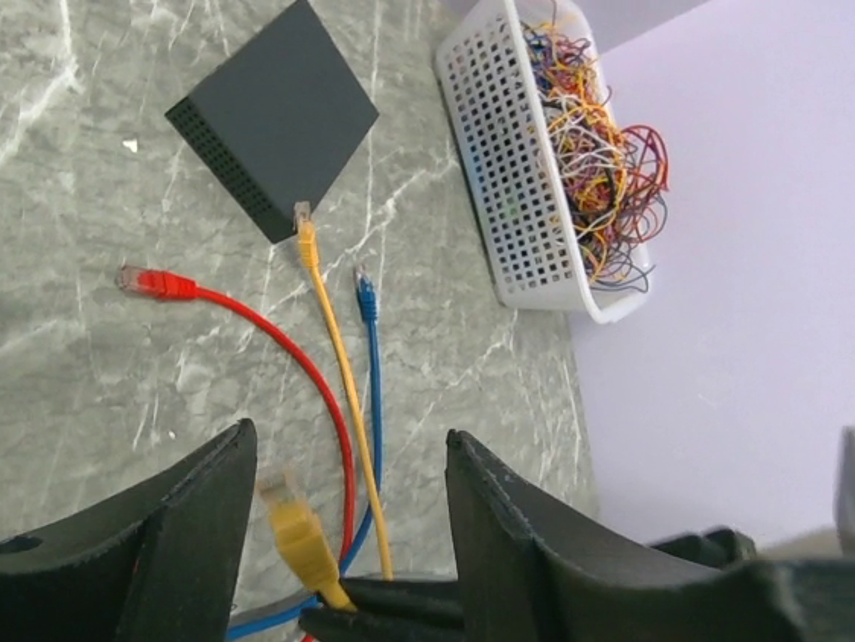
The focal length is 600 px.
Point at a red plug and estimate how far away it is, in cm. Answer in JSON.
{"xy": [151, 282], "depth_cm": 30.6}
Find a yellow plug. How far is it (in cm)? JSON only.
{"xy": [303, 546], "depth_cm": 16.8}
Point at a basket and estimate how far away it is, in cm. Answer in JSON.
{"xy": [483, 61], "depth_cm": 55.3}
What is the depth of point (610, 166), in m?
0.554
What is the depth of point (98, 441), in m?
0.281
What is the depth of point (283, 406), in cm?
37.4
